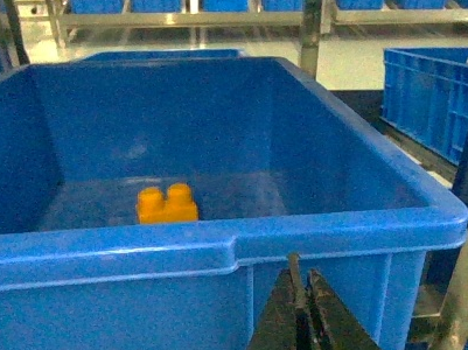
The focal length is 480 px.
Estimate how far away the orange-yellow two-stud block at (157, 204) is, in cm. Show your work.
Actual size ≈ 6.2 cm
Edges: (136, 206), (193, 201)
Size in pixels = √((193 − 136)² + (206 − 201)²) = 57 px
Depth = focal length × actual size ÷ size in pixels = 480 × 6.2 ÷ 57 = 52.2 cm
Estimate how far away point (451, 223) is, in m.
0.221
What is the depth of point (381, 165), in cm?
29.8
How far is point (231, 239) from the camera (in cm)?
20.3
